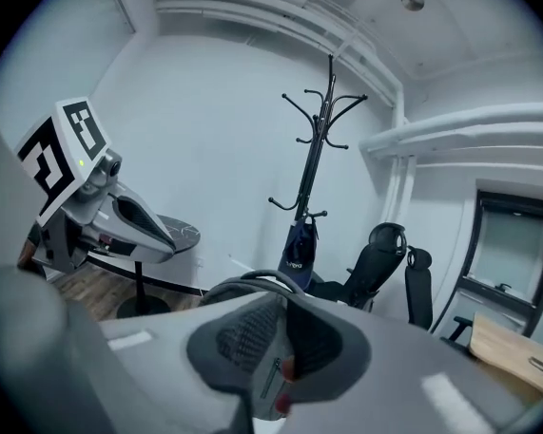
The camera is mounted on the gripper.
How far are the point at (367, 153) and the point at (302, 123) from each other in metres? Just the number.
0.932
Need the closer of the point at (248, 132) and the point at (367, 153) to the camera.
point at (248, 132)
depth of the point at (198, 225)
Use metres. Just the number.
1.214
